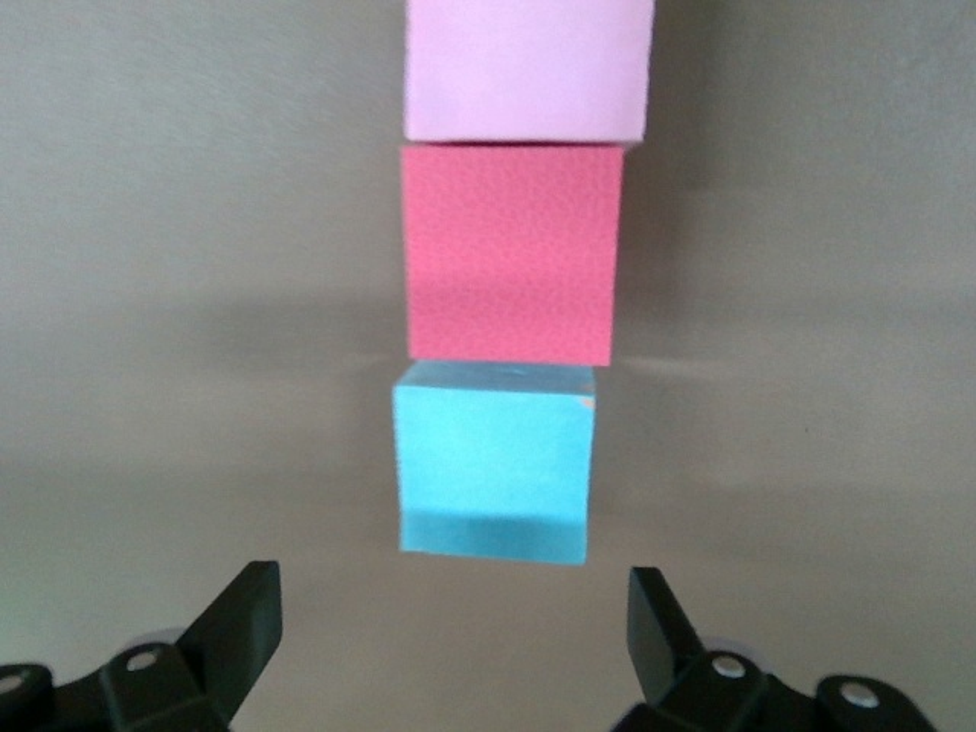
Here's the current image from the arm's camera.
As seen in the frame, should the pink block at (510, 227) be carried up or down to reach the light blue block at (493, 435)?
Down
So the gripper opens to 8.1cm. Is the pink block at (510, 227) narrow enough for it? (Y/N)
Y
